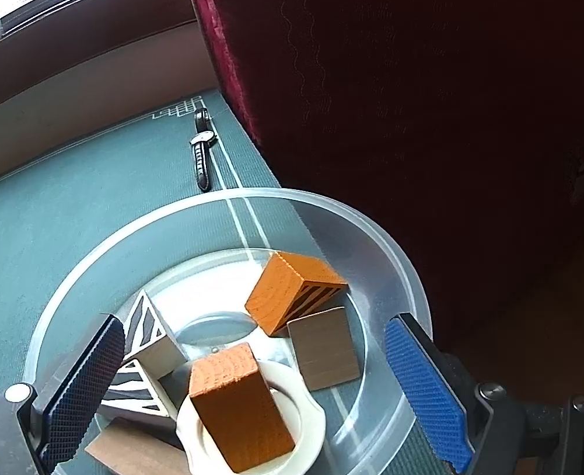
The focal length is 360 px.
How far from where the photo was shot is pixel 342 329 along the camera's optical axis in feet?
0.570

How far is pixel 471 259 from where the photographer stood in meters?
0.656

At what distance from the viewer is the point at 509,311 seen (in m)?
0.811

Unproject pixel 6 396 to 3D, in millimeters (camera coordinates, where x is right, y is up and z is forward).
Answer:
(-67, -40, 59)

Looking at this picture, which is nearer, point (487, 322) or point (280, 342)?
point (280, 342)

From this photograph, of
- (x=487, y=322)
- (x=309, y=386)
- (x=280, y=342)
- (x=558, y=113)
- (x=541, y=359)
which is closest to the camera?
(x=309, y=386)

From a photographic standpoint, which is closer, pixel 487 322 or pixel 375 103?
pixel 375 103

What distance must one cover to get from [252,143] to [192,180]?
80mm

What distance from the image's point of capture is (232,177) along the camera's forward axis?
0.336m

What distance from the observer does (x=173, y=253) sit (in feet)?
0.854

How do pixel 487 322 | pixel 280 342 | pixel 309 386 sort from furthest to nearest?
pixel 487 322 > pixel 280 342 > pixel 309 386

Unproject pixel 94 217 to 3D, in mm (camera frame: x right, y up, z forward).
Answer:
(-201, 19, 328)

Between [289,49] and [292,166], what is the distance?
0.143 meters

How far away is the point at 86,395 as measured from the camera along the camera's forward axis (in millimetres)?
79

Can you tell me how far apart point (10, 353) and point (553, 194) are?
3.106 ft

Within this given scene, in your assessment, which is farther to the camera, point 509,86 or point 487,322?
point 487,322

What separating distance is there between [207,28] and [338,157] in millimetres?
263

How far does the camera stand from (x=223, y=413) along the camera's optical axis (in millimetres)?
126

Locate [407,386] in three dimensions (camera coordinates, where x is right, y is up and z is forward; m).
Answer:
(0.036, -0.045, 0.098)

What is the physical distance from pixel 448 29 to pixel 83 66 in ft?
1.924

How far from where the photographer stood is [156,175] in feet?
1.215

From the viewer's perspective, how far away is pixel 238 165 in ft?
1.147

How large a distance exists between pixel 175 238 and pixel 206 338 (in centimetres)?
8.9
